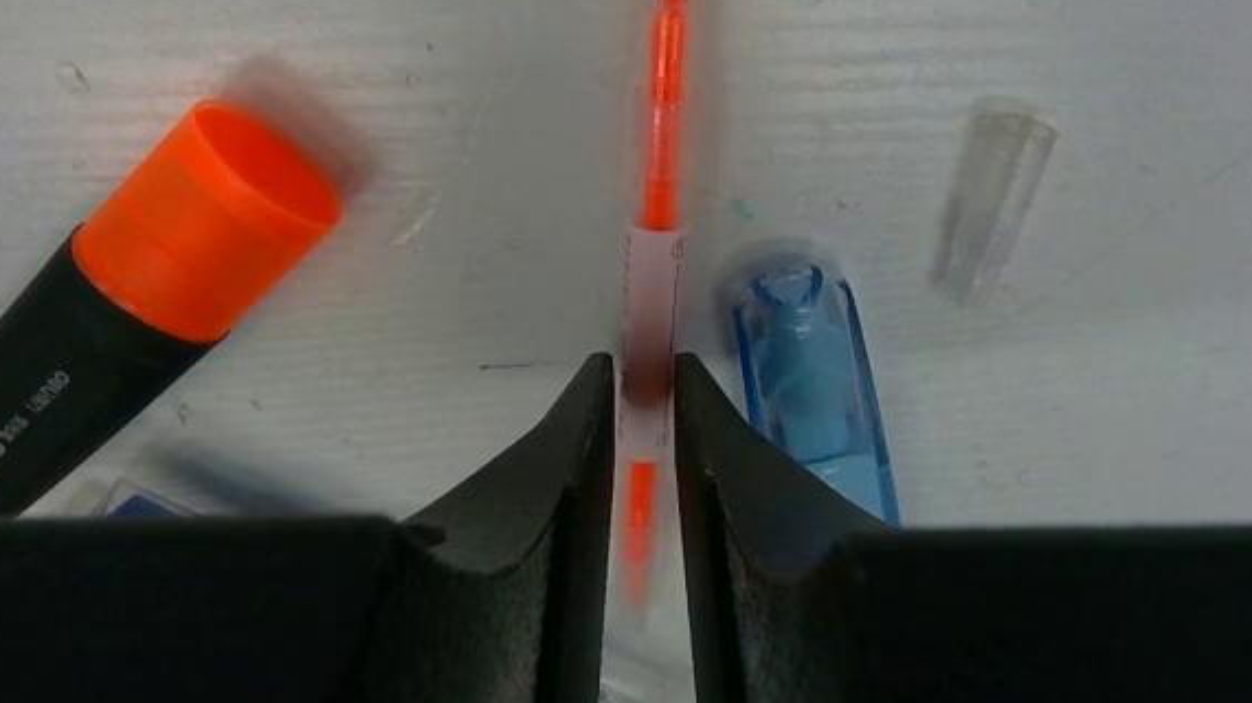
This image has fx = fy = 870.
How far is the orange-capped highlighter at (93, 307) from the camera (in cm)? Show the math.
True size ≈ 2.6 cm
Opposite edges: (49, 263), (169, 383)
Size in pixels = √((169 − 49)² + (383 − 263)²) = 170 px
Distance from the camera = focal length × true size / size in pixels = 870 × 2.6 / 170 = 13.3 cm
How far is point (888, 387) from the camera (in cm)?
16.3
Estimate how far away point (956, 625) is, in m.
0.03
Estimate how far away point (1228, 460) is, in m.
0.17
